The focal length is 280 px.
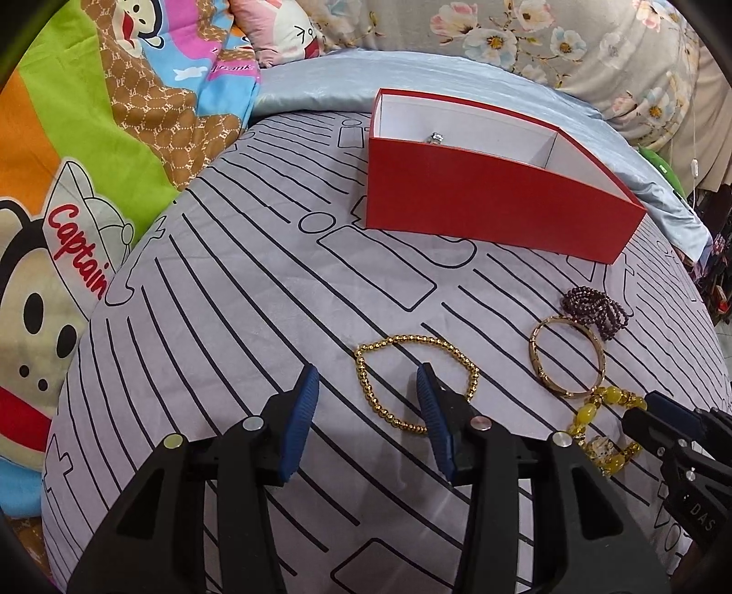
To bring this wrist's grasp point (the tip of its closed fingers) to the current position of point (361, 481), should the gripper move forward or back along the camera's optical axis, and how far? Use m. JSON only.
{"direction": "back", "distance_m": 0.034}

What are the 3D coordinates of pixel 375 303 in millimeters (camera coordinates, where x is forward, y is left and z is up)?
(149, -5, -3)

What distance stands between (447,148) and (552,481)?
15.4cm

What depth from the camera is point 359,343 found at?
5.33 inches

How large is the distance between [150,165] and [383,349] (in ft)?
1.009

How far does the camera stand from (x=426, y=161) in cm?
14.1

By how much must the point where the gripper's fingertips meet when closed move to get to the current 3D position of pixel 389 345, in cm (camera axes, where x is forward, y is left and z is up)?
(0.5, -1.2, 1.1)

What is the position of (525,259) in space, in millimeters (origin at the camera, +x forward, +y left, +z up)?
(176, -114, 27)

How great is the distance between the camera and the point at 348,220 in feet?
0.625

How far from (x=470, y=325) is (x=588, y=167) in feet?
0.776

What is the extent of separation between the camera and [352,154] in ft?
0.851

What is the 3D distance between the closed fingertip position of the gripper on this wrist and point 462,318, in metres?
0.059

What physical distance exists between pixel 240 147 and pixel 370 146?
0.230 metres

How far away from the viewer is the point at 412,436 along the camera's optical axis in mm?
109

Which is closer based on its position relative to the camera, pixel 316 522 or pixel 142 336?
pixel 316 522

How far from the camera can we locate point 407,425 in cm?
11.2

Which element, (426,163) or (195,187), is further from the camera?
(195,187)

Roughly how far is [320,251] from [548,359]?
151 mm

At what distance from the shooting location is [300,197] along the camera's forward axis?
207mm

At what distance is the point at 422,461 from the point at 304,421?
0.053m

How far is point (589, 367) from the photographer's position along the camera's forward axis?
0.419 feet

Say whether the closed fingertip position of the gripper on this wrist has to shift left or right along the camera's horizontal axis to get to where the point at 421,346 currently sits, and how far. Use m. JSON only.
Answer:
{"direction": "right", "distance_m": 0.028}

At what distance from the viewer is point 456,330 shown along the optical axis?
141 millimetres

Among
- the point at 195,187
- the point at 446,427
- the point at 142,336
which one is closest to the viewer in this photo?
the point at 446,427

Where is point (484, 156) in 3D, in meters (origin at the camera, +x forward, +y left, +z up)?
(0.133, -0.066, 0.078)

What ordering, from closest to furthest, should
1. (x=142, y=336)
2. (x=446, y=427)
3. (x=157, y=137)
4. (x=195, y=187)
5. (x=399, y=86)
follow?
(x=446, y=427)
(x=142, y=336)
(x=195, y=187)
(x=157, y=137)
(x=399, y=86)
